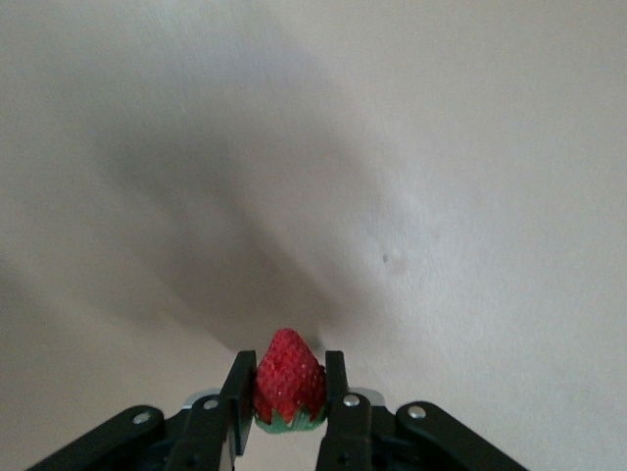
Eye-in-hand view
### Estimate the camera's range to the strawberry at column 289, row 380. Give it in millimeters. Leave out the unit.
136

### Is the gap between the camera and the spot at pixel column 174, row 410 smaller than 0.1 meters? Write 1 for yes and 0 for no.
0

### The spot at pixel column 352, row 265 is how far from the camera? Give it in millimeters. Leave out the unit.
172

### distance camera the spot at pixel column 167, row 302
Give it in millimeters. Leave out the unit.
176

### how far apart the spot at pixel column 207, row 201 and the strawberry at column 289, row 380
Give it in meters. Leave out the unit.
0.084

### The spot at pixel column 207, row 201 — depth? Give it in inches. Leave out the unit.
6.6

